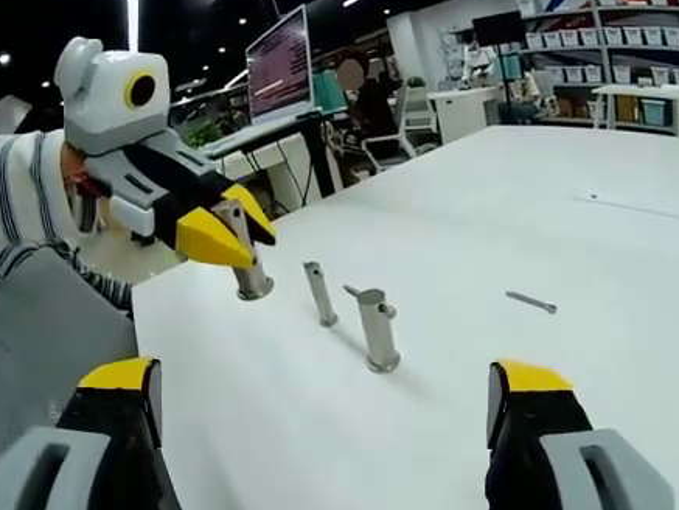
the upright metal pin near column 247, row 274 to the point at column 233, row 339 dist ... 14.6 centimeters
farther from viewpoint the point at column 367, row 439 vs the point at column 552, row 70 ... The point at column 552, row 70
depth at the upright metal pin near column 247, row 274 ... 19.9 centimeters
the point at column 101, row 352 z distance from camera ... 30.5 centimeters
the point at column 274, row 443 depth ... 19.7 centimeters
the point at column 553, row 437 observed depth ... 8.4 centimeters
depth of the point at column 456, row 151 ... 79.0 centimeters
